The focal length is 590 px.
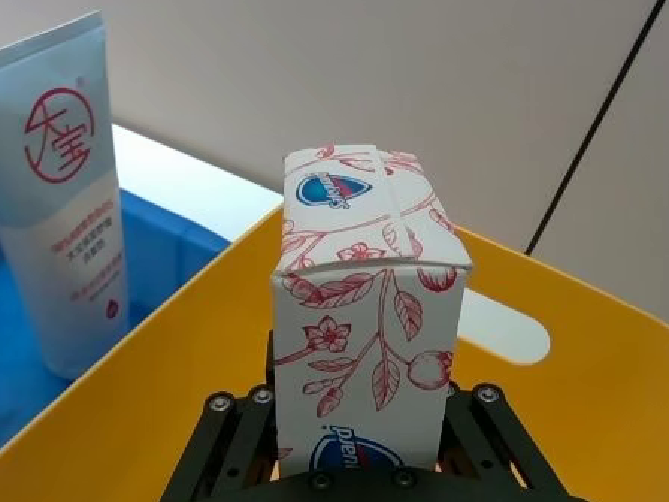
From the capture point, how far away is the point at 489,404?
148 mm

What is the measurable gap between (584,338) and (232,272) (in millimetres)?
138

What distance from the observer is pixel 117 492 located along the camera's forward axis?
0.665 feet

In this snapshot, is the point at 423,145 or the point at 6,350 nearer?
the point at 6,350

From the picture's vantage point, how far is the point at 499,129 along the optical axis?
13.43 inches

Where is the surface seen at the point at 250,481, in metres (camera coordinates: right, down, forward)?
(-0.020, 0.054, 0.135)

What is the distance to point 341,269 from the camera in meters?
0.112

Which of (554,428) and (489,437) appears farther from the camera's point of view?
(554,428)

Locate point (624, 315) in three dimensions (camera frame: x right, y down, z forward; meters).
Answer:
(0.106, 0.024, 0.213)

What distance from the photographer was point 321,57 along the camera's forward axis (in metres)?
0.375

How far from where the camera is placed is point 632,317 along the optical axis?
21.2 centimetres

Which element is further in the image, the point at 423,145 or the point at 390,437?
the point at 423,145

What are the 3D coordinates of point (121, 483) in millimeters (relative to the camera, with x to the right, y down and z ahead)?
(-76, 83, 204)

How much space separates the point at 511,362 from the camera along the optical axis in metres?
0.249

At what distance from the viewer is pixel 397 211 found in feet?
0.431

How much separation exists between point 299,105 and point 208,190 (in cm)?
9.5

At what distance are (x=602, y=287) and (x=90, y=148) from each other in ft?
0.969

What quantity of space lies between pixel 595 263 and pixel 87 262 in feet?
0.923

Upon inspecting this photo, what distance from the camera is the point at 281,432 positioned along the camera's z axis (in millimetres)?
128

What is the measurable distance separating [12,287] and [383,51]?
0.255m

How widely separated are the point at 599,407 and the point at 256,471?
0.155m

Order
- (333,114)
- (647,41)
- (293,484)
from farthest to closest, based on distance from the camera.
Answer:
(333,114) → (647,41) → (293,484)

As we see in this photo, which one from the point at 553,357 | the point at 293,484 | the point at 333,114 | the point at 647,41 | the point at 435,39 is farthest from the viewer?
the point at 333,114
